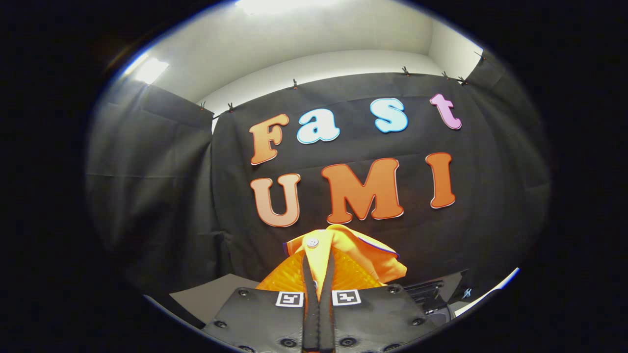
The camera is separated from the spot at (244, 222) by 34.5 inches.
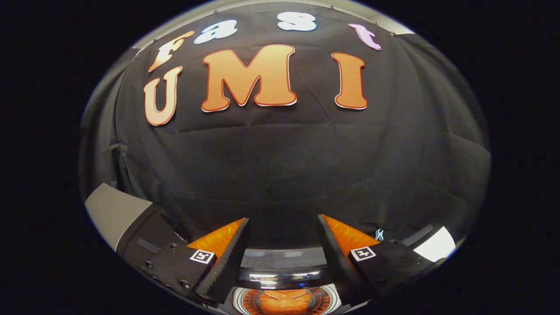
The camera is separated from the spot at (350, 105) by 19.3 inches.
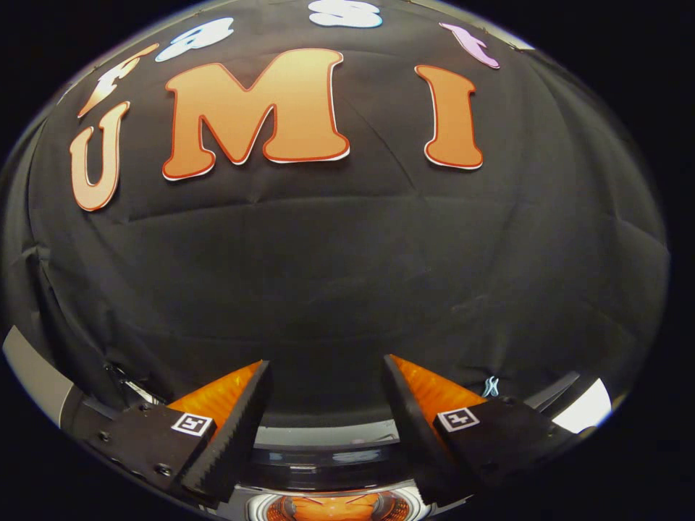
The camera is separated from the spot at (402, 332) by 23.2 inches.
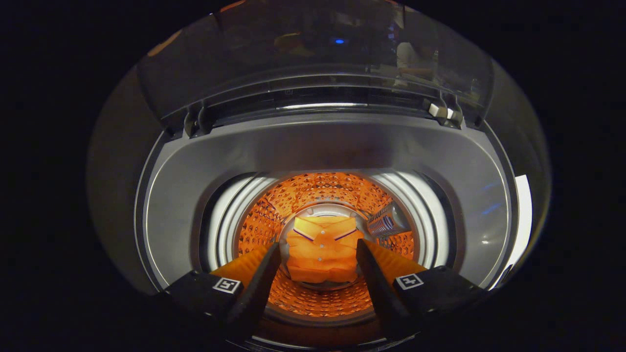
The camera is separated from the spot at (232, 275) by 3.1 inches.
